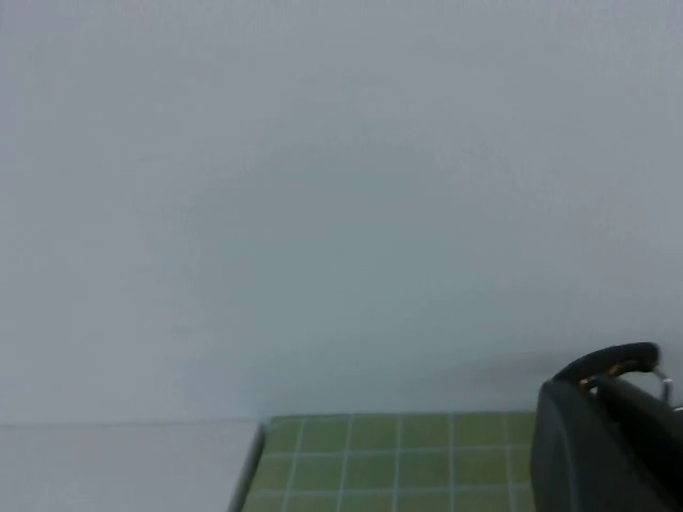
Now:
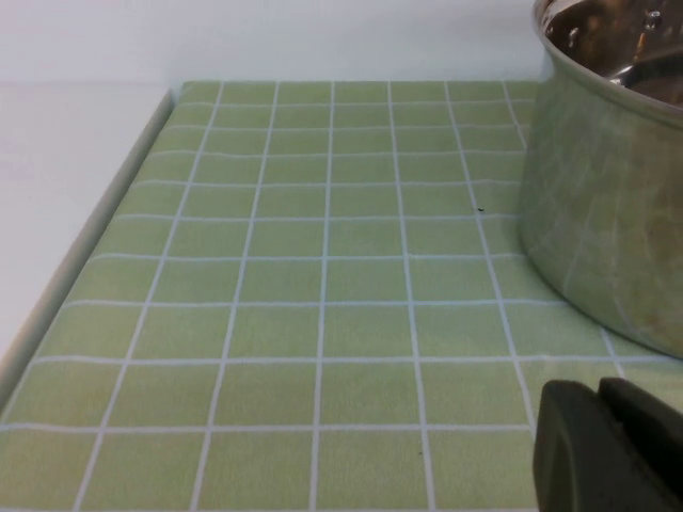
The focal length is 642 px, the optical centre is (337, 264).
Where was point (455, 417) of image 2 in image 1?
out of view
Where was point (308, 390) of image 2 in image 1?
out of view
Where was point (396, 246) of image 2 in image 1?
out of view
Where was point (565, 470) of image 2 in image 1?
on the gripper
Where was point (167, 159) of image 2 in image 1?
out of view
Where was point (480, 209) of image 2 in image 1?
out of view
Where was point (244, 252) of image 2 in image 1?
out of view
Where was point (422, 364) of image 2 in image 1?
out of view
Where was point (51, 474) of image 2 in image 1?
out of view
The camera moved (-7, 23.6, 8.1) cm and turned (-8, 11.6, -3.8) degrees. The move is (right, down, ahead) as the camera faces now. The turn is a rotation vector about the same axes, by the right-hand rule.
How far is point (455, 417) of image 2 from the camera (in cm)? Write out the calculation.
In image 1: out of view, so can't triangulate
Estimated depth ≈ 31.1 cm
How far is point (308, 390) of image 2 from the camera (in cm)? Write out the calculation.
In image 1: out of view, so can't triangulate
Estimated depth ≈ 32.6 cm
